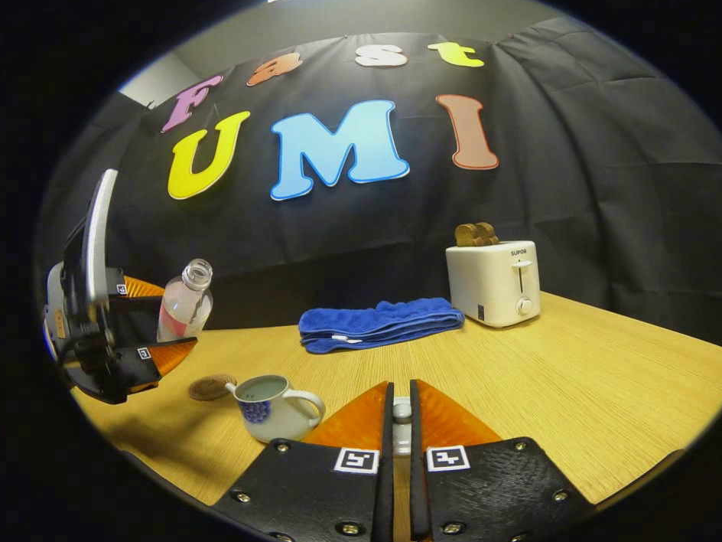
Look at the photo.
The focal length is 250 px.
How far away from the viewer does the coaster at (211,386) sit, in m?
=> Its depth is about 0.294 m.
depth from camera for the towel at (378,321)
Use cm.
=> 47.8 cm from the camera.
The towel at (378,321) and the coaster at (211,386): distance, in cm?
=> Around 34.7 cm.
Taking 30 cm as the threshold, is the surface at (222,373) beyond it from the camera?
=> Yes.
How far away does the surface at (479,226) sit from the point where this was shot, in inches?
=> Looks like 18.1 in.
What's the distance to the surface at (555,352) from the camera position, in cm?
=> About 23.6 cm from the camera.
